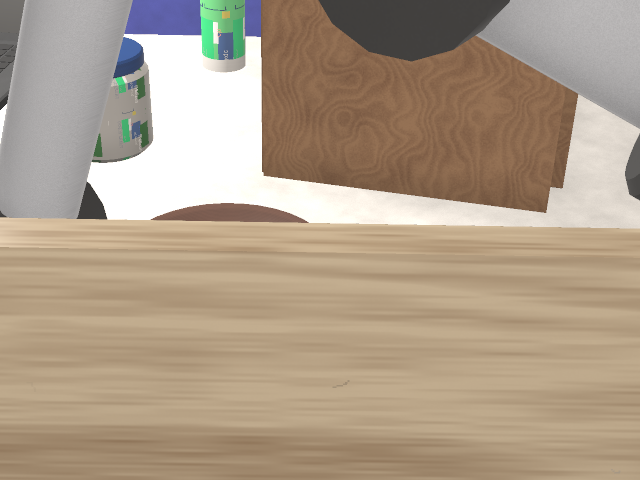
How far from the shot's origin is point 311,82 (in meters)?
0.882

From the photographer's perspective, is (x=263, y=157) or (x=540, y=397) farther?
(x=263, y=157)

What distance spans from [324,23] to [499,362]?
54.0 cm

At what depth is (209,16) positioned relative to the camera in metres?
1.130

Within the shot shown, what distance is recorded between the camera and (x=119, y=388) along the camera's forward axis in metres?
0.372

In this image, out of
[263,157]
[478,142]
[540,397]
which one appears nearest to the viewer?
[540,397]

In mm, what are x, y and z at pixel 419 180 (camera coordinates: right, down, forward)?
(90, -54, 906)

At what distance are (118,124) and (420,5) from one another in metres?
0.737

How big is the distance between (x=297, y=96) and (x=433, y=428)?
21.67 inches

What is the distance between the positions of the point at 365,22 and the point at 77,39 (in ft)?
0.603

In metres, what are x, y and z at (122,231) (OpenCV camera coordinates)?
(-0.069, -0.003, 0.351)

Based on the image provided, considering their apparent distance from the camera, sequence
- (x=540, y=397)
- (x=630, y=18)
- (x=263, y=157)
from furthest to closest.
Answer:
1. (x=263, y=157)
2. (x=540, y=397)
3. (x=630, y=18)

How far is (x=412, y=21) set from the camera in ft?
0.768

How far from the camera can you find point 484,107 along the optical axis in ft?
2.809

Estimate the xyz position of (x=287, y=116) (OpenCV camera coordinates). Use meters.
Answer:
(-0.029, -0.111, 0.904)

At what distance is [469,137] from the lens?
34.38 inches

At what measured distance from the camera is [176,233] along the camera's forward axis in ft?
1.150

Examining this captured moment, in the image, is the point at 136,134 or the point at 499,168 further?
the point at 136,134

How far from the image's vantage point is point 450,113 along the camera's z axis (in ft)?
2.842

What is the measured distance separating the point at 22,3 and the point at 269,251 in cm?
96.0

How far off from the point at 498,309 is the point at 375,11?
0.149 meters

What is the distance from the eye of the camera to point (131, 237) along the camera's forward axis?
0.348 meters

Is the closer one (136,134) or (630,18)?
(630,18)
